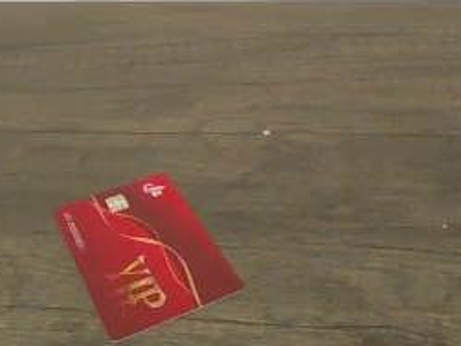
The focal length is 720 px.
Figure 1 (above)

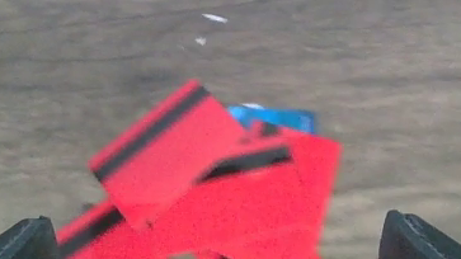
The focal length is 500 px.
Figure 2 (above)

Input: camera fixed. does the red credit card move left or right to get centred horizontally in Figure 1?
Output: Right
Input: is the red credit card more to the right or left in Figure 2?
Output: Left
